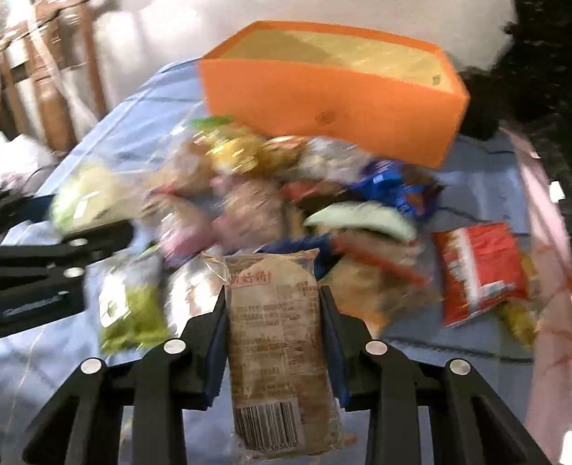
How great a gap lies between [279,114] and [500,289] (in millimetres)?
320

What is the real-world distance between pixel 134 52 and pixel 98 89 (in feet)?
0.563

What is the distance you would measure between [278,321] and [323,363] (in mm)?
23

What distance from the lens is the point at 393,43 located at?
38.5 cm

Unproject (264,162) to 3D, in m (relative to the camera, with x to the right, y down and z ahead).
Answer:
(-0.022, -0.073, 0.292)

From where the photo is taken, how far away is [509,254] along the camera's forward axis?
0.674 feet

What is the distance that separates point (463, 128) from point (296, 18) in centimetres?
34.9

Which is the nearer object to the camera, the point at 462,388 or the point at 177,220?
the point at 462,388

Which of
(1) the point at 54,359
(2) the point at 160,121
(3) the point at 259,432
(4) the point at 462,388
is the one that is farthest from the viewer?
(2) the point at 160,121

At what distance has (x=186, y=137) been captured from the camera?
0.981ft

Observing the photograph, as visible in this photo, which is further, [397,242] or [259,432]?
[397,242]

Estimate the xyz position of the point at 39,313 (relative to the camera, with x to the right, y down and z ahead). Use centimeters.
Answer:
(-10.5, 3.6, 8.5)

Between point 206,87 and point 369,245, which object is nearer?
point 369,245

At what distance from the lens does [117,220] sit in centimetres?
14.6

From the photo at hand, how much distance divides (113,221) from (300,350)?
0.407 ft

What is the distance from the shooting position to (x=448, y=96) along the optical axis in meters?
0.251

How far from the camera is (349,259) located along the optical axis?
21.8 cm

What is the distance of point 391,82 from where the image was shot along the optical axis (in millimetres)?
264

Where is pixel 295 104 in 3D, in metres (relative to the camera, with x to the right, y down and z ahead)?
(0.012, -0.156, 0.325)

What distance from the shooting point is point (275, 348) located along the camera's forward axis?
99 mm

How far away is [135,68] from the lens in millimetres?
580

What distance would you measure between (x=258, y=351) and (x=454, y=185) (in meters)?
0.340

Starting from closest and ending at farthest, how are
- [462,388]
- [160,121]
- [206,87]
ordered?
[462,388] → [206,87] → [160,121]
